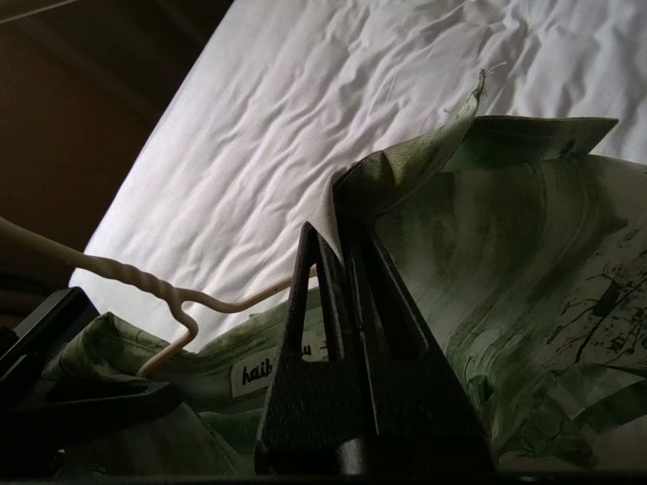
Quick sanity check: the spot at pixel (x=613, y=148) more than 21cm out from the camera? yes
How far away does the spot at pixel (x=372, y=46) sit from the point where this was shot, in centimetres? 60.7cm
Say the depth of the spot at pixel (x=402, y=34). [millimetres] 584mm
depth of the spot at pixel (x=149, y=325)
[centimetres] 64.1cm
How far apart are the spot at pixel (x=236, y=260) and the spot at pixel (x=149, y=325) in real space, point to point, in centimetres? 17.3cm
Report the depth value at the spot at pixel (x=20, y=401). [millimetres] 167mm
